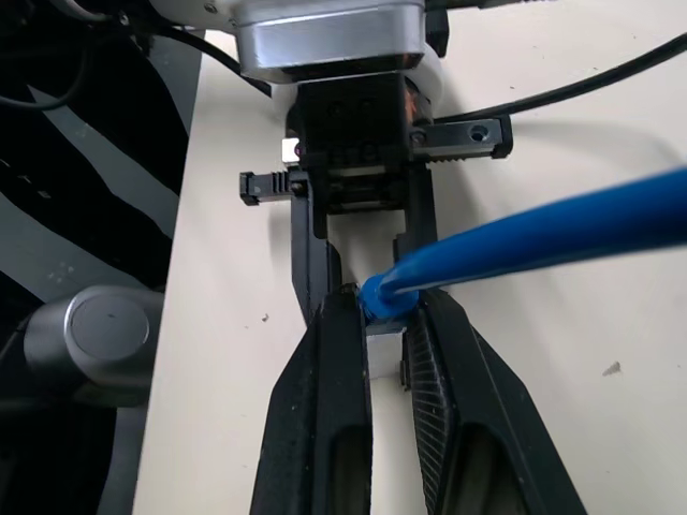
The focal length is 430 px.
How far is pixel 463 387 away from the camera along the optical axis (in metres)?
0.06

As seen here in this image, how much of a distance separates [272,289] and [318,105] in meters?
0.08

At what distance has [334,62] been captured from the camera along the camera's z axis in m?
0.09

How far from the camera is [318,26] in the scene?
85 mm

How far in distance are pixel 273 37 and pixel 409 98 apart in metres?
0.07

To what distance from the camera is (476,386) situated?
0.06 metres

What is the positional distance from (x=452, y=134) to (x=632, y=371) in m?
0.10

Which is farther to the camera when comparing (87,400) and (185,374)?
(87,400)

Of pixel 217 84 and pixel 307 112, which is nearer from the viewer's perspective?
pixel 307 112

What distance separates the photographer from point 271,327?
0.17 meters

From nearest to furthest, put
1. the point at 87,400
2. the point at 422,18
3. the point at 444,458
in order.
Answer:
the point at 444,458 < the point at 422,18 < the point at 87,400

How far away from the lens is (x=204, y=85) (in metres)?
0.24

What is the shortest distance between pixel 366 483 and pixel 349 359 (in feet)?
0.06

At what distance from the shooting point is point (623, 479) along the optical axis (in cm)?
12.7

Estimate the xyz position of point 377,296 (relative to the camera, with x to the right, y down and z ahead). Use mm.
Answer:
(7, 7, 79)

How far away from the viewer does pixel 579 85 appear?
0.624ft

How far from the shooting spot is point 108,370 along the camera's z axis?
0.31m

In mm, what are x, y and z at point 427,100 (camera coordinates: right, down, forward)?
(33, -58, 156)

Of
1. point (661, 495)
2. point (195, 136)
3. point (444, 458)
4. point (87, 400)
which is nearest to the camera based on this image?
point (444, 458)

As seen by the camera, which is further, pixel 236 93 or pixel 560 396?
pixel 236 93

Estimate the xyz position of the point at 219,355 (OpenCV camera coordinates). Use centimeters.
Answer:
(-4.6, 3.9, 16.6)

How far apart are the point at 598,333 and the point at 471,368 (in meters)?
0.11

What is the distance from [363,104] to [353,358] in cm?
8.7
